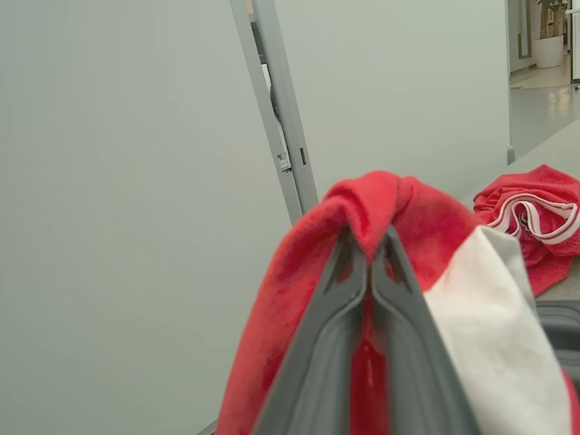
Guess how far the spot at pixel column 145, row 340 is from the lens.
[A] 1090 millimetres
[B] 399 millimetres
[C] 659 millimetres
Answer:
[C]
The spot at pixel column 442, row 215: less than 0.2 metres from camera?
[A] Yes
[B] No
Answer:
[A]
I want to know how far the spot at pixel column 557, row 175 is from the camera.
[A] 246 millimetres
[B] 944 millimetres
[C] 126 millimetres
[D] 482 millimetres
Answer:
[D]
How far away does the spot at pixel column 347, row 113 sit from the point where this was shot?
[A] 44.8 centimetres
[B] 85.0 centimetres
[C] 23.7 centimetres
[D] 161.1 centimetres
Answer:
[B]
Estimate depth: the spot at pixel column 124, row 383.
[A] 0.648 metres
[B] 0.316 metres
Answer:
[A]
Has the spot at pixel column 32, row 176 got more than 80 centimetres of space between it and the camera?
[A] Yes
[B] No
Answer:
[B]
